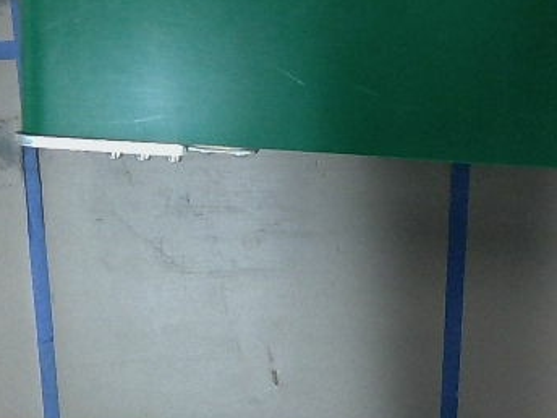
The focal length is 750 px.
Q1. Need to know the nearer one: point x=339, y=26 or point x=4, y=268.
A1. point x=339, y=26

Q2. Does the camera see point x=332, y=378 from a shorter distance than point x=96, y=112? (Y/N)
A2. N

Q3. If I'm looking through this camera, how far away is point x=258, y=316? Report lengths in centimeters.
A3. 44.1 centimeters

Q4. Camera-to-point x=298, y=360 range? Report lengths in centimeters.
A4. 44.6 centimeters

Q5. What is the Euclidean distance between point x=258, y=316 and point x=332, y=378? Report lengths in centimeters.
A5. 5.8 centimeters

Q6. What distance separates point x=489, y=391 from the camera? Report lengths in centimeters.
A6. 44.4 centimeters

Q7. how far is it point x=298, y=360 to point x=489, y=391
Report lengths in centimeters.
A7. 11.3 centimeters

